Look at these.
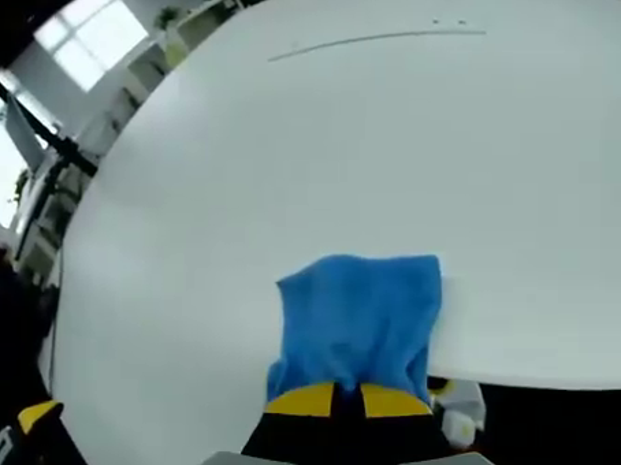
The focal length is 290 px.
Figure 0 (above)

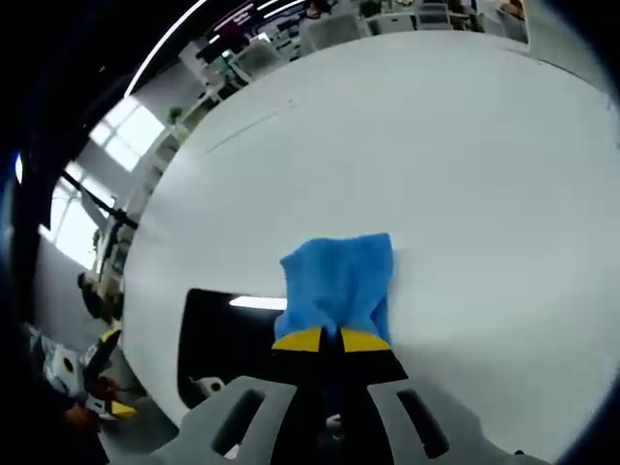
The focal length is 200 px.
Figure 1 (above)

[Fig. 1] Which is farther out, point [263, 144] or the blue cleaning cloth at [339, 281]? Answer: Comparing how far point [263, 144] and the blue cleaning cloth at [339, 281] are from the camera, the farther is point [263, 144].
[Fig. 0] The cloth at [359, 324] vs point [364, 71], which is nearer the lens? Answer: Weighing the cloth at [359, 324] against point [364, 71] for camera distance, the nearer is the cloth at [359, 324].
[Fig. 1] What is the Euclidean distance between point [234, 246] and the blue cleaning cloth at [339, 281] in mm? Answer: Point [234, 246] and the blue cleaning cloth at [339, 281] are 157 millimeters apart.
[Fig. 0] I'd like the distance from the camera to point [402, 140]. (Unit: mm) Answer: In camera coordinates, point [402, 140] has a depth of 196 millimeters.
